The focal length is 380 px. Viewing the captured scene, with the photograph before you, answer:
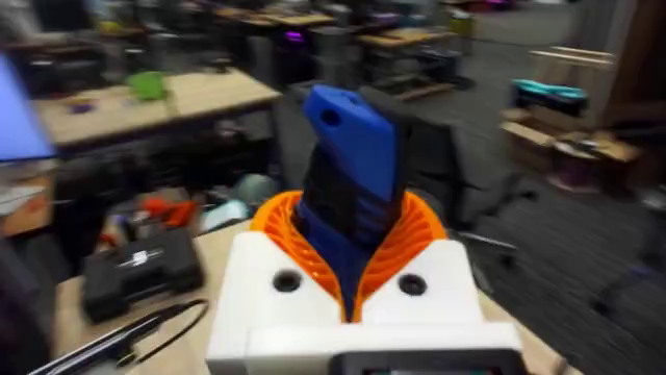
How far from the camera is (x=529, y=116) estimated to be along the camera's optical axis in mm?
3480

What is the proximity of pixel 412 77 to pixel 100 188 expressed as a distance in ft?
13.895

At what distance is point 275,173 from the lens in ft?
9.511

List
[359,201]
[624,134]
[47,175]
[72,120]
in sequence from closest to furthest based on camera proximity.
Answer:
[359,201] → [47,175] → [72,120] → [624,134]

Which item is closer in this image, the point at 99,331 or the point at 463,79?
the point at 99,331

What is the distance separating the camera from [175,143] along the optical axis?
2903 mm

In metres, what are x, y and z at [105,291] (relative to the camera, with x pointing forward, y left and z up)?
(0.754, 0.459, -0.216)

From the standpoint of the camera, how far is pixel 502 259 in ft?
7.556

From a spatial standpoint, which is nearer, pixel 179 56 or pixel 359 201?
pixel 359 201

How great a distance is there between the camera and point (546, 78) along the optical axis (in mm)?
3506

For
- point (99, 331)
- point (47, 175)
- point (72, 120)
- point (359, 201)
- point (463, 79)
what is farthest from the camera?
point (463, 79)

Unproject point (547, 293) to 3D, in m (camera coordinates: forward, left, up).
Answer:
(2.063, -1.141, -0.602)

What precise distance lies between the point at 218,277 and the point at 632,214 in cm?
297.2

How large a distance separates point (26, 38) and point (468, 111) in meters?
4.939

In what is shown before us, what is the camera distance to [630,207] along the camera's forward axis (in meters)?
2.751

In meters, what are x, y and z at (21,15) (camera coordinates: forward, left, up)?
(3.979, 3.303, 1.748)

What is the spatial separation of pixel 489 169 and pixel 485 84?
8.407 feet

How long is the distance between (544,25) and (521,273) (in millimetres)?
4655

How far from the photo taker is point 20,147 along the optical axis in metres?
1.339

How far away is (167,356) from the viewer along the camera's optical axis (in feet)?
2.258

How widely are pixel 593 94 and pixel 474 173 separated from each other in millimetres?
1128

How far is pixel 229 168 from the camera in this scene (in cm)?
267.3

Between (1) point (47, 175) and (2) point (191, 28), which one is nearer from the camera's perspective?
(1) point (47, 175)
